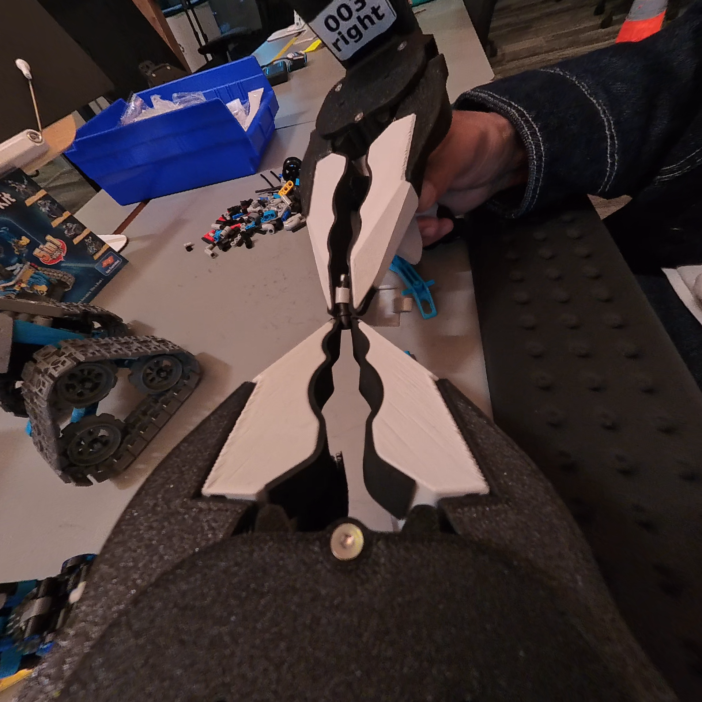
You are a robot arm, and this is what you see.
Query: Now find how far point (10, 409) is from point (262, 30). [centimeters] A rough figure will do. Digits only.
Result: 352
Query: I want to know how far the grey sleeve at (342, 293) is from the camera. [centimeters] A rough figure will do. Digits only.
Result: 14
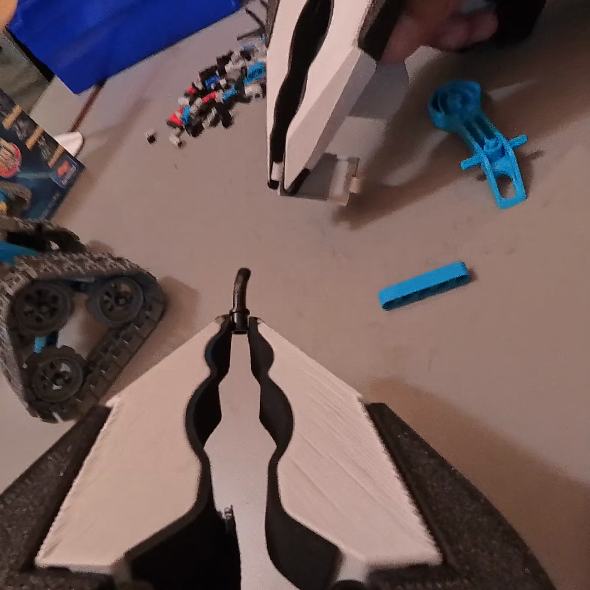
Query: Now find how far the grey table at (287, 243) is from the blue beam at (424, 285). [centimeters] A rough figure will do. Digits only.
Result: 9
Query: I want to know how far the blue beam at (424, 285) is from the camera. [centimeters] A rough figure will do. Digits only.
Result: 20
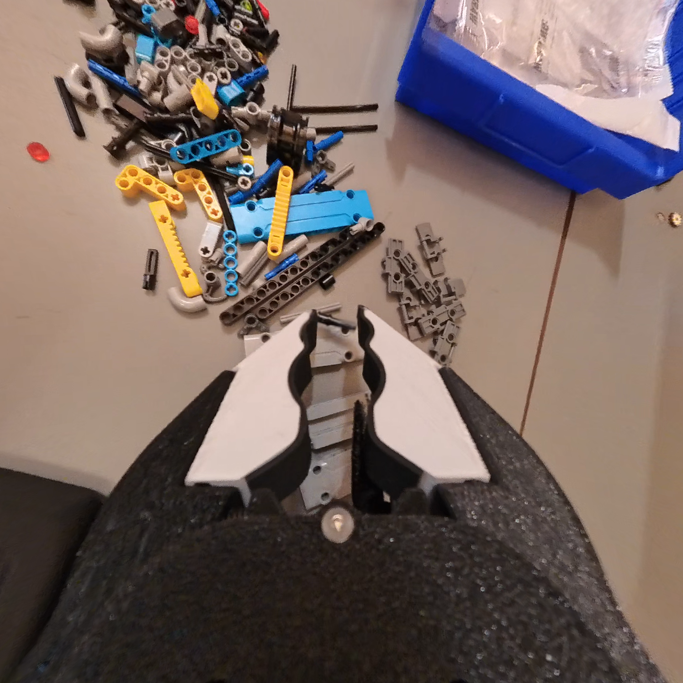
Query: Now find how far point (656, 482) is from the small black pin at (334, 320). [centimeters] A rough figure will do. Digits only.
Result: 32
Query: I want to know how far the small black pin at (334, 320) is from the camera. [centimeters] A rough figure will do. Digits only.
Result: 18
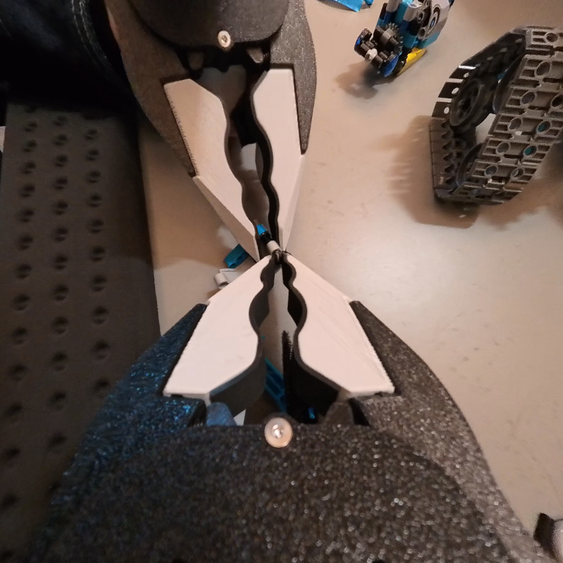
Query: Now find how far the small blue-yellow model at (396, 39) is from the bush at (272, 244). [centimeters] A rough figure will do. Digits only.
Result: 22
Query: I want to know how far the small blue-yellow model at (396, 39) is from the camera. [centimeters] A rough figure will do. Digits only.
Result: 20
